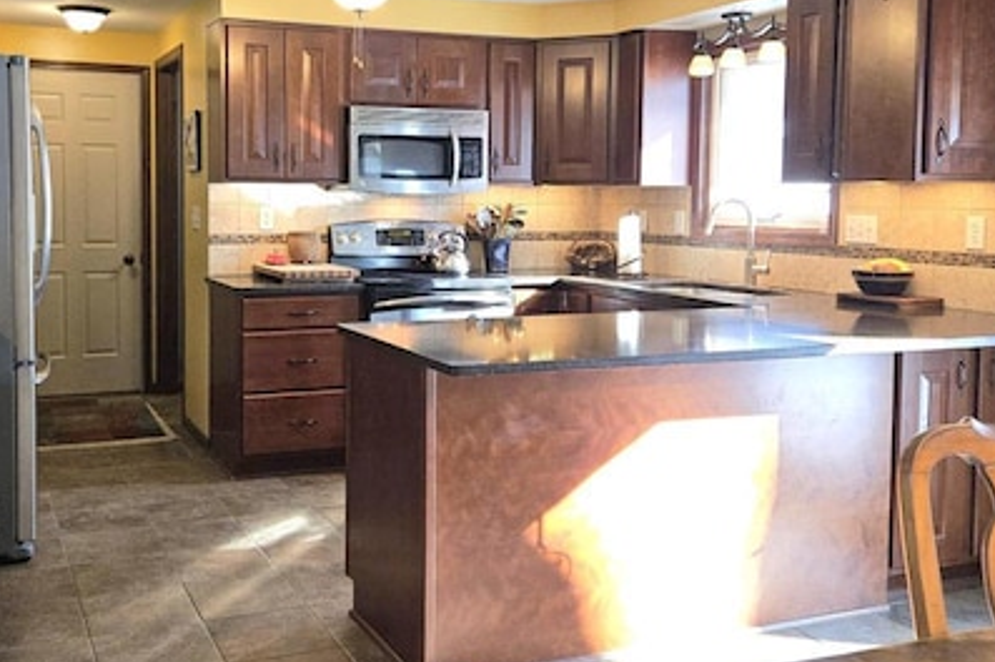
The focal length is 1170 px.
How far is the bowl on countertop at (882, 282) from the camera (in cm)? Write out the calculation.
Edges: (851, 275), (913, 278)
True size ≈ 22.9 cm
Size in the image = √((913 − 851)² + (278 − 275)²) = 62 px
Depth = focal length × true size ÷ size in the image = 1170 × 22.9 ÷ 62 = 432.1 cm
